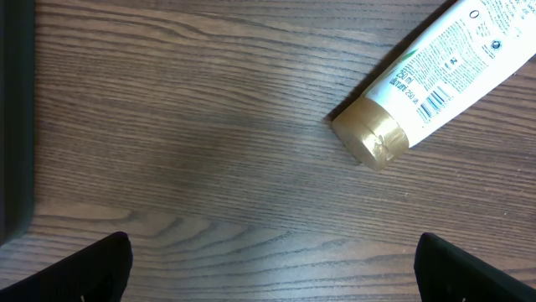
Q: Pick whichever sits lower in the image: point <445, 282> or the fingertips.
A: Point <445, 282> is lower in the image.
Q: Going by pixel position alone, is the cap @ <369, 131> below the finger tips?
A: No.
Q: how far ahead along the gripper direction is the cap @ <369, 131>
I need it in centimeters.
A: The cap @ <369, 131> is 9 centimeters ahead.
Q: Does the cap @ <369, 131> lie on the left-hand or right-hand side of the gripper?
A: The answer is right.
